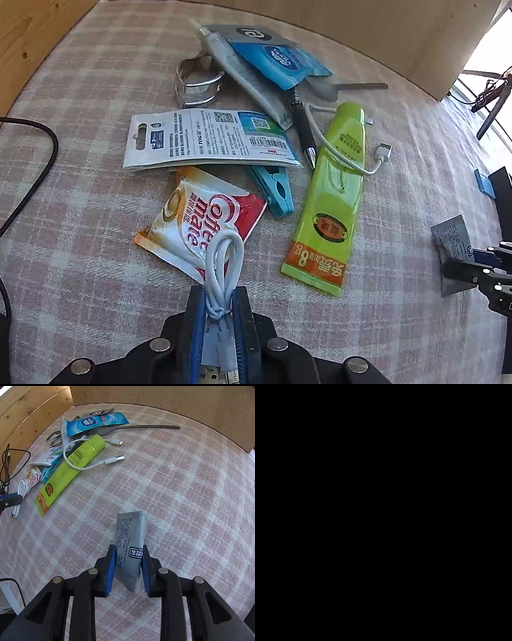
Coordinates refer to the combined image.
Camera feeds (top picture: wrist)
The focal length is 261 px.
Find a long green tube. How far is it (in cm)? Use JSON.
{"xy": [334, 192], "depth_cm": 18.6}
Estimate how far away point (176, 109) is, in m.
0.19
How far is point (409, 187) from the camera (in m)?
0.21
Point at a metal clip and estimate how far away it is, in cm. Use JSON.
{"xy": [198, 82], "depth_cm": 18.1}
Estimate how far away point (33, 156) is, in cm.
16.1
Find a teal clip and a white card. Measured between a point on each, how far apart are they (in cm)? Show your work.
Teal clip: at (273, 189), depth ≈ 17.3 cm
White card: at (207, 142), depth ≈ 16.9 cm
Offset in the image plane ≈ 5.4 cm
Depth offset = 17.3 - 16.9 = 0.4 cm
Distance = √(offset in the image plane² + depth offset²) = √(5.4² + 0.4²) = 5.4 cm
